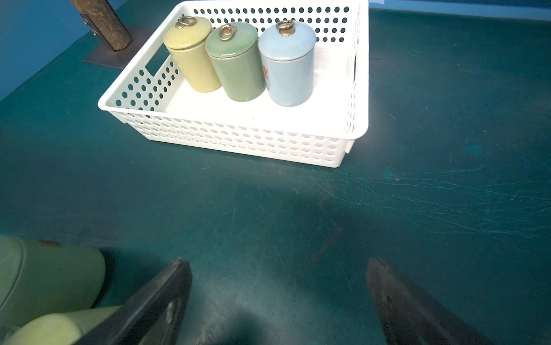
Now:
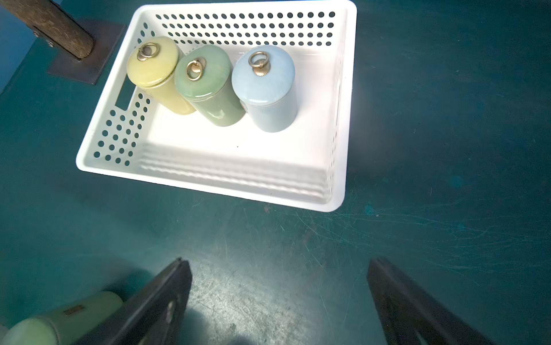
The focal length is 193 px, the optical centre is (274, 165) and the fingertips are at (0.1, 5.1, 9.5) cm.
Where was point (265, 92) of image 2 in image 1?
[289, 47]
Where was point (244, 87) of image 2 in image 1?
[270, 46]
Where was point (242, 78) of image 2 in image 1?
[268, 39]
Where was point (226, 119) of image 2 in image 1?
[246, 91]
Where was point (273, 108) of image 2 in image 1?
[294, 67]
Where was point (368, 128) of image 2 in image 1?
[380, 105]
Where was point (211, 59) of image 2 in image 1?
[242, 27]
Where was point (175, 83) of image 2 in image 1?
[205, 47]
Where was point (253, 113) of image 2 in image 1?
[274, 75]
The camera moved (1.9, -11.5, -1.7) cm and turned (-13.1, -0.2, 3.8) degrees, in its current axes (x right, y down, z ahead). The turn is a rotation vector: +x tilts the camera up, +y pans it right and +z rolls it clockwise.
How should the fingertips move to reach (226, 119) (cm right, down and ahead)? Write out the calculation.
Match in image 1: (246, 91)
Lens distortion: small
Corrected for the turn = (246, 91) rotated by (13.1, 0.2, -3.8) degrees = (236, 37)
Shift in y = 37 - 119 = -82 px
Pixels from centre = 37 - 165 = -128 px
Depth = (focal length * move down - pixels from centre * move ahead) / shift = (193 * (-11.5) - (-128) * (-1.7)) / (-82) = (-2219.5 - 217.6) / (-82) = -2437.1 / (-82) = 29.7 cm
Right of the camera ≈ -7.4 cm
Down from the camera ≈ -6.6 cm
From the fingertips = (right, down, depth) - fingertips = (-7.4, -6.6, 29.7) - (0.1, 5.1, 9.5) = (-7.5, -11.7, 20.2) cm
If I closed now, would that point be between the fingertips? no
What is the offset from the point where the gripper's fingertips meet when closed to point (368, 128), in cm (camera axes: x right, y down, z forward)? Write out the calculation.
Match in image 1: (380, 105)
Lens distortion: small
Corrected for the turn = (380, 105) rotated by (13.1, 0.2, -3.8) degrees = (387, 44)
Shift in y = 44 - 128 = -84 px
Pixels from centre = 44 - 165 = -121 px
Depth = (focal length * move down - pixels from centre * move ahead) / shift = (193 * (-11.5) - (-121) * (-1.7)) / (-84) = (-2219.5 - 205.7) / (-84) = -2425.2 / (-84) = 28.9 cm
Right of the camera ≈ 13.9 cm
Down from the camera ≈ -5.2 cm
From the fingertips = (right, down, depth) - fingertips = (13.9, -5.2, 28.9) - (0.1, 5.1, 9.5) = (13.8, -10.3, 19.4) cm
If I closed now, would that point be between the fingertips? no
